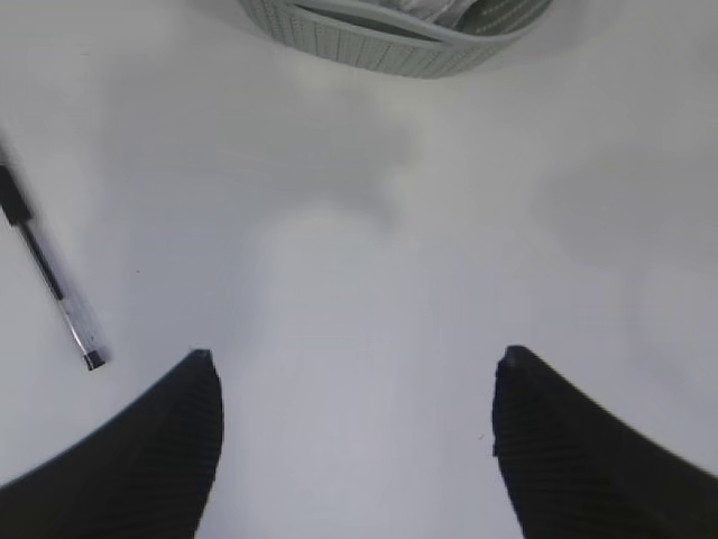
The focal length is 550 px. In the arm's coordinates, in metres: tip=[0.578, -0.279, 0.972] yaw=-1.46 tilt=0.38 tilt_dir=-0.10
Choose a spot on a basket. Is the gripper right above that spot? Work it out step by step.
Basket: at (352, 33)
Going straight down, the gripper lands at: (321, 275)
Offset right in the picture ≈ 0.011 m
Offset up in the picture ≈ 0.109 m
Picture right, in the arm's axes = (cos(yaw), sin(yaw)) = (cos(-1.46), sin(-1.46)) = (0.111, -0.994)
Picture up, in the arm's axes = (-sin(yaw), cos(yaw)) = (0.994, 0.111)
Move = offset right · picture right + offset up · picture up = 0.011 · (0.111, -0.994) + 0.109 · (0.994, 0.111) = (0.110, 0.001) m
New position = tip + move = (0.578, -0.279) + (0.110, 0.001) = (0.688, -0.278) m
Distance to move = √(0.110² + 0.001²) = 0.110 m
Lined up (within 0.02 m)? 0.110 ≥ 0.02, so no
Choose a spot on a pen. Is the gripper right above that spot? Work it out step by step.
Pen: at (85, 337)
Going straight down, the gripper lands at: (321, 275)
Offset right in the picture ≈ -0.122 m
Offset up in the picture ≈ -0.030 m
Picture right, in the arm's axes = (cos(yaw), sin(yaw)) = (cos(-1.46), sin(-1.46)) = (0.111, -0.994)
Picture up, in the arm's axes = (-sin(yaw), cos(yaw)) = (0.994, 0.111)
Move = offset right · picture right + offset up · picture up = -0.122 · (0.111, -0.994) + (-0.030) · (0.994, 0.111) = (-0.043, 0.118) m
New position = tip + move = (0.578, -0.279) + (-0.043, 0.118) = (0.535, -0.161) m
Distance to move = √((-0.043)² + 0.118²) = 0.126 m
Lined up (within 0.02 m)? 0.126 ≥ 0.02, so no
